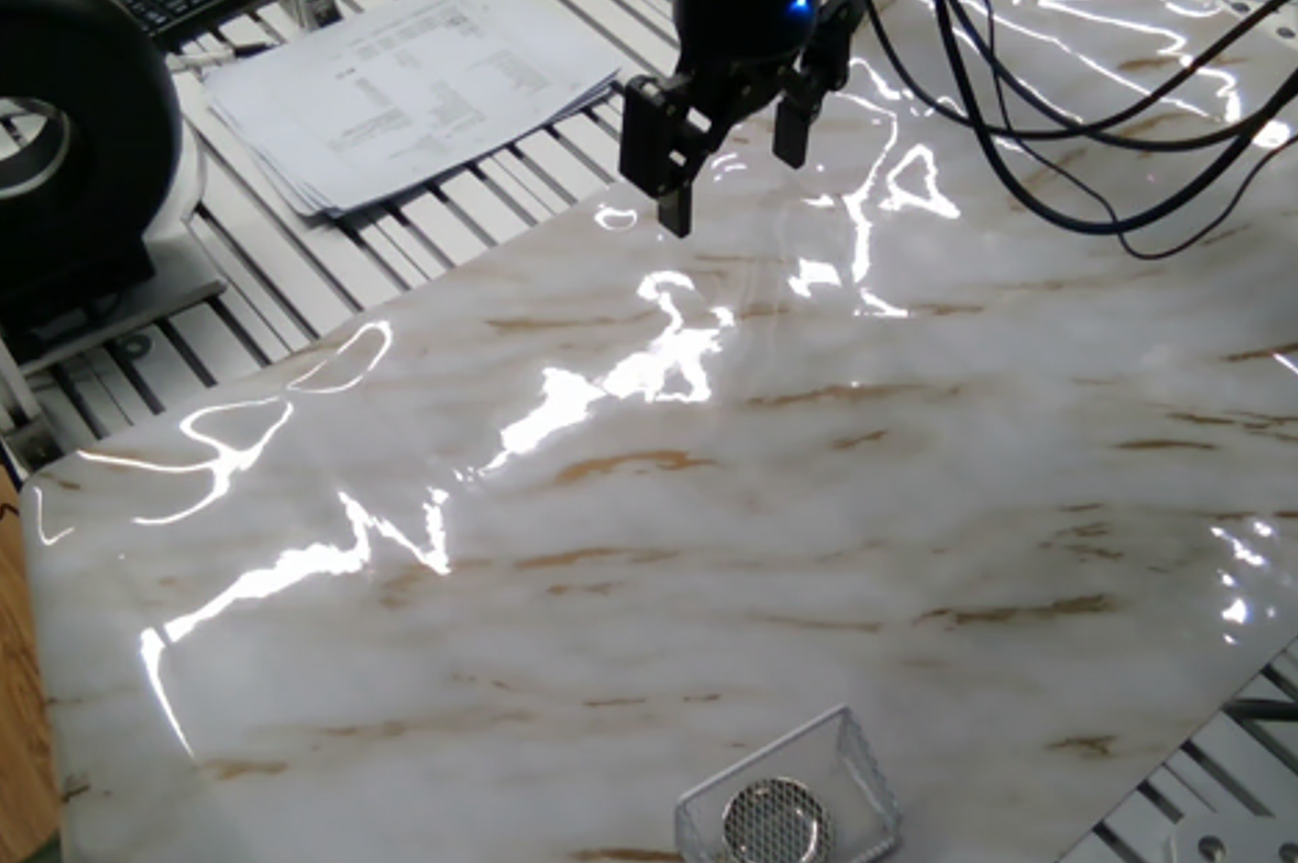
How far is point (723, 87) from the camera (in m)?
0.663
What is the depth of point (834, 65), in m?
0.716
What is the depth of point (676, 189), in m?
0.697
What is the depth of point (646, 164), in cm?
66.4
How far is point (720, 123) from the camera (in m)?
0.671
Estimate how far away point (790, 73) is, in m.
0.680
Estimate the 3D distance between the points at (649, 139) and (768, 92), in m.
0.082
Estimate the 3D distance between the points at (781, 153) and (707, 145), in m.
0.103
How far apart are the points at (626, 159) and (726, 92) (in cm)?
6.2
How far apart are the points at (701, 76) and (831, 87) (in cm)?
11.1
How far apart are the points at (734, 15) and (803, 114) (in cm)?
12.8
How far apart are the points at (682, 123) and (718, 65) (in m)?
0.041
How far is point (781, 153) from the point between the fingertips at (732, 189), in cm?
4.4
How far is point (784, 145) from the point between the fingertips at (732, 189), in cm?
4.4
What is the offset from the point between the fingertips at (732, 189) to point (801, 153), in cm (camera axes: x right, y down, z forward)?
4.1, -2.2, 0.5
